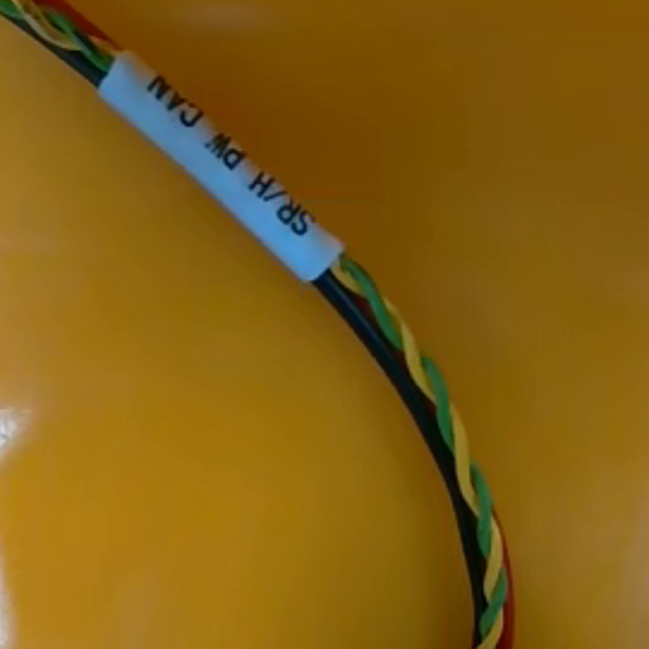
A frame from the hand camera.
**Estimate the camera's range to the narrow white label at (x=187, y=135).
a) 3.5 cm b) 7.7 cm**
b)

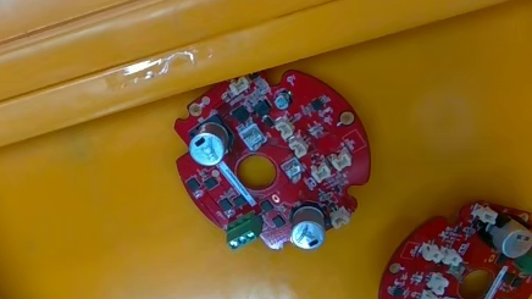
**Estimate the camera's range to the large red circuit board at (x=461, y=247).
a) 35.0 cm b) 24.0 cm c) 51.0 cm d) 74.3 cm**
b)

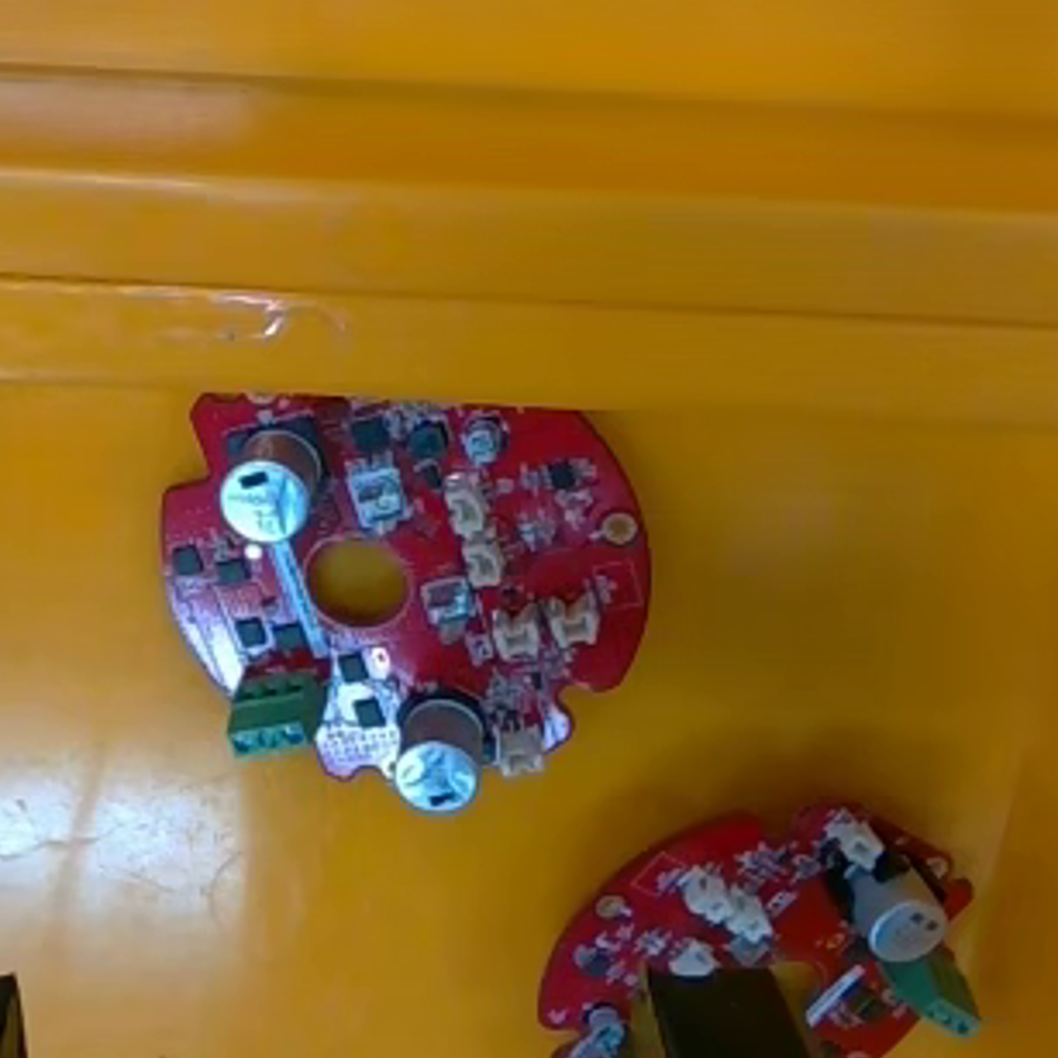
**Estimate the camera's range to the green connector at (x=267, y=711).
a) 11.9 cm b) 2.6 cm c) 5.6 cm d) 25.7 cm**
d)

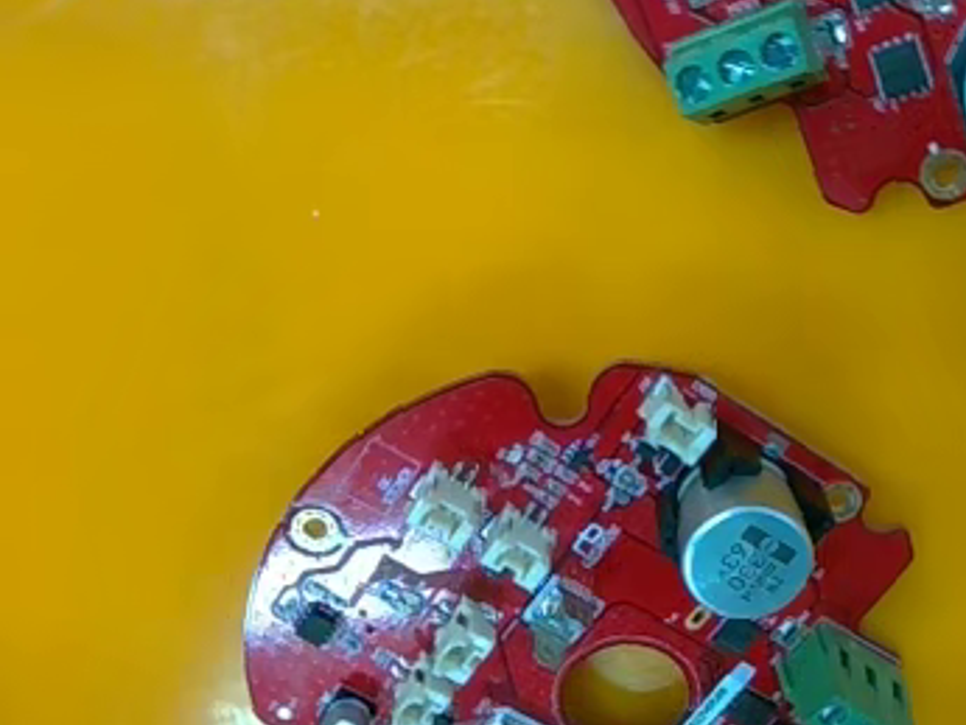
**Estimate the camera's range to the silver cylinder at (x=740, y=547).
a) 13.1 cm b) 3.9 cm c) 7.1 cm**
a)

